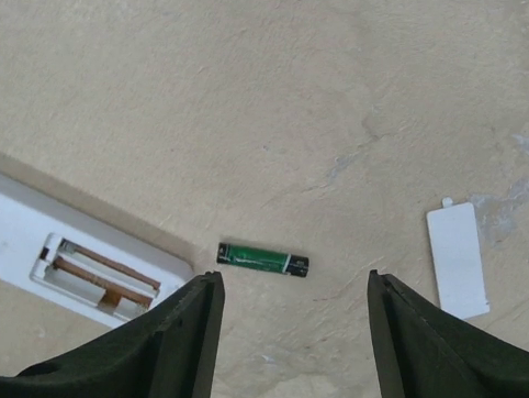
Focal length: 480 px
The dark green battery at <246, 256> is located 8.1cm from the end effector's fingertips.
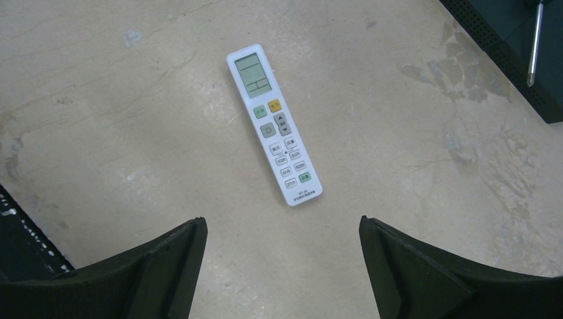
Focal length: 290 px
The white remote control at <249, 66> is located 16.4cm from the end effector's fingertips.
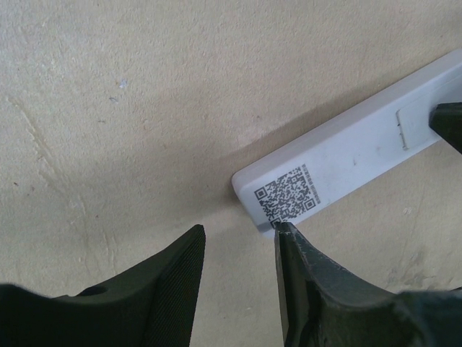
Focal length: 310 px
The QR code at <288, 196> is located 2.7cm from the end effector's fingertips.
